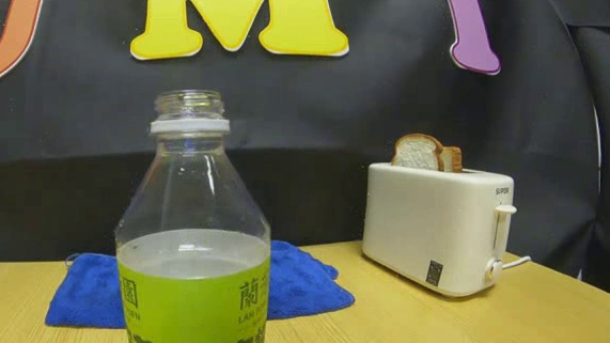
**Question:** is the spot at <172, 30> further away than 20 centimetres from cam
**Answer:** yes

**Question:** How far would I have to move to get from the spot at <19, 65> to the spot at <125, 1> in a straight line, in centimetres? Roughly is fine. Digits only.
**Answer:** 20

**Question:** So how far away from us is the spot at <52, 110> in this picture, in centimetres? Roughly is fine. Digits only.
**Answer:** 37

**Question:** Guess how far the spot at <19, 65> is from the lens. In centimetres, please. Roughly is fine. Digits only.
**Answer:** 35

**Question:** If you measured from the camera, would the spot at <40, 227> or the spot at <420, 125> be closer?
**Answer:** spot at <40, 227>

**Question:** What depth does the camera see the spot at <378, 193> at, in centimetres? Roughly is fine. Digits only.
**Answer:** 48

